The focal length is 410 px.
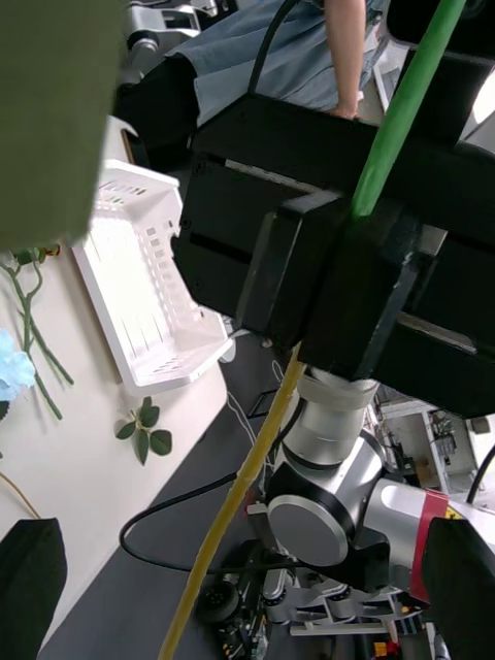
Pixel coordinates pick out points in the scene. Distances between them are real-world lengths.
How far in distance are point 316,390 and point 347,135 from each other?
0.826ft

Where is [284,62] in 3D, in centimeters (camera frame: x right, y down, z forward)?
(11.0, -75.9, 113.2)

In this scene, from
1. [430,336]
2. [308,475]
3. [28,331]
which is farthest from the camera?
[28,331]

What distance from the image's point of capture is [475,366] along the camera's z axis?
11.3 cm

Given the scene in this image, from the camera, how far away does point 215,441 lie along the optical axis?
8.389 ft

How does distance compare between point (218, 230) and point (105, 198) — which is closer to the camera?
point (218, 230)

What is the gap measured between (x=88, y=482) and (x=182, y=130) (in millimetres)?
1146

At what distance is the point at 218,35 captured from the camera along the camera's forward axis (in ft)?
3.774

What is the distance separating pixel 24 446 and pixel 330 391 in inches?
14.61

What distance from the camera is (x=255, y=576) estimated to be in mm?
2058

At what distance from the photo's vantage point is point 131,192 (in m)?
0.740

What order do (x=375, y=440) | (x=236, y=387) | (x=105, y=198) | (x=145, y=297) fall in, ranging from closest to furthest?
(x=375, y=440) → (x=105, y=198) → (x=145, y=297) → (x=236, y=387)

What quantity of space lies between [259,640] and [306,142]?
2398 millimetres

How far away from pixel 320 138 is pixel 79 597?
57.9cm

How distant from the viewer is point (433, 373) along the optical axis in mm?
117

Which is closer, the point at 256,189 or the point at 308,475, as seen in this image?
the point at 256,189

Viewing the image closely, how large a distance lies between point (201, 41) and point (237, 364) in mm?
2375

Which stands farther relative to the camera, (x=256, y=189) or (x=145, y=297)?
(x=145, y=297)

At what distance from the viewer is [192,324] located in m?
0.873

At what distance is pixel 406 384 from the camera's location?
121mm

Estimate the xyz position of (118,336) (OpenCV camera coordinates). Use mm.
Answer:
(-198, 10, 631)

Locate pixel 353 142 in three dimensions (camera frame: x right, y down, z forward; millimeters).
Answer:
(28, -49, 106)

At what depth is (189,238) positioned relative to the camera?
0.432 feet
